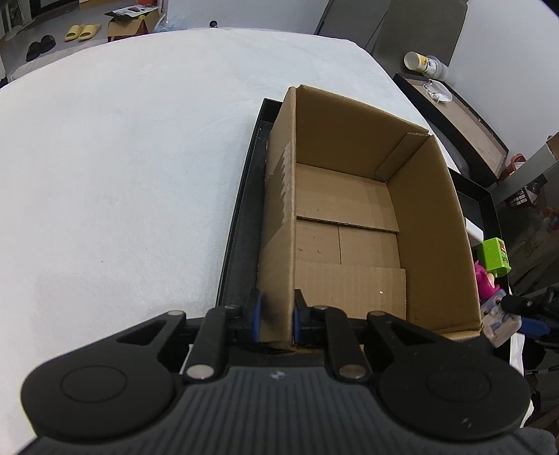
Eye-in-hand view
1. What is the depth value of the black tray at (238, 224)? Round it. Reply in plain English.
About 9 inches.
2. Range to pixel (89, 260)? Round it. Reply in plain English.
Depth: 7 inches.
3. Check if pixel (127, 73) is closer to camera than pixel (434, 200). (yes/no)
No
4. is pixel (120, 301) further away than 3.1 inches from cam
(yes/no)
Yes
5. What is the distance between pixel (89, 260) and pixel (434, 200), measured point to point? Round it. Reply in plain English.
They're about 12 inches apart.
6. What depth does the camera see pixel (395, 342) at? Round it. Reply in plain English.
Around 3 inches.
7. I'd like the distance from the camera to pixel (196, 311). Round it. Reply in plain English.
Estimated at 8 inches.
